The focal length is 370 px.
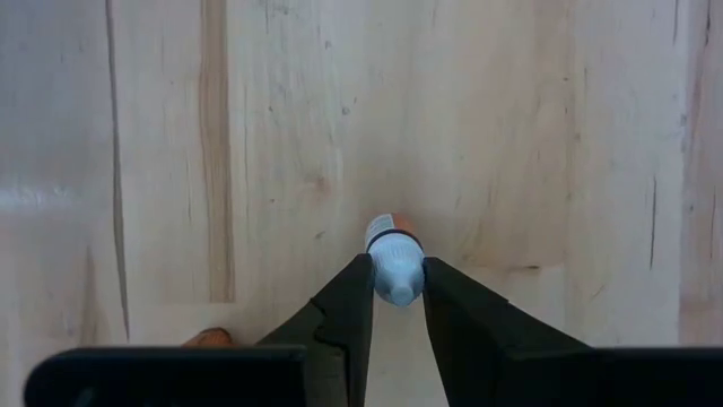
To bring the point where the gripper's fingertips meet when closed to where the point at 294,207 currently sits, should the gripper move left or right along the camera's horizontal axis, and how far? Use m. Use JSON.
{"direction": "left", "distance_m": 0.037}

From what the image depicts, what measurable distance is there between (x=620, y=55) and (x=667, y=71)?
0.75 inches

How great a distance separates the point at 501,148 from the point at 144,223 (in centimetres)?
14.2

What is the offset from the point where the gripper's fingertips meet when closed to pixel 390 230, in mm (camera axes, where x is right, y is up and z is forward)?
(-2, 12, 9)

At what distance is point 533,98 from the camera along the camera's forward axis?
0.460 ft

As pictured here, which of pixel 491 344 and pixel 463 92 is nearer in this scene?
pixel 491 344

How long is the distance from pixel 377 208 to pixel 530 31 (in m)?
0.089

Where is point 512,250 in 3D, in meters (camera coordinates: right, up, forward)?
(0.058, -0.017, 0.143)

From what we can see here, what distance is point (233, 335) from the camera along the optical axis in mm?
145

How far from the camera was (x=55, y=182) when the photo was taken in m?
0.142

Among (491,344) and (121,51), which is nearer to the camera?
(491,344)

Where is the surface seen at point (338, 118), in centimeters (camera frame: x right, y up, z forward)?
(-1.0, 3.4, 14.1)

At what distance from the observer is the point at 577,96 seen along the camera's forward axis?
0.460ft

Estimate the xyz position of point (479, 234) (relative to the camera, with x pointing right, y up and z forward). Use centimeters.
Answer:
(4.5, -1.1, 14.3)

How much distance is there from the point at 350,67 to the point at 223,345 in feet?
0.387

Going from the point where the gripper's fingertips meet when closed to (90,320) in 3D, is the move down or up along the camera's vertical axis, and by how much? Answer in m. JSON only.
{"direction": "down", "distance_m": 0.026}

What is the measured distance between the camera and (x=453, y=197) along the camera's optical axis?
142mm

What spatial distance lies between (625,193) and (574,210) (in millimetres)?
21

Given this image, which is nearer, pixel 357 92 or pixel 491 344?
pixel 491 344

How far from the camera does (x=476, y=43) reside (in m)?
0.139

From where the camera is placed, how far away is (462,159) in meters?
0.142

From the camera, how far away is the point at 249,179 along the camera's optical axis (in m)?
0.142

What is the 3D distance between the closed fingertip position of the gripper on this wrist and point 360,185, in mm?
44

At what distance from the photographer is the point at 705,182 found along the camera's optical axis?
0.466ft

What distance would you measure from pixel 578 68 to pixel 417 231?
0.289ft
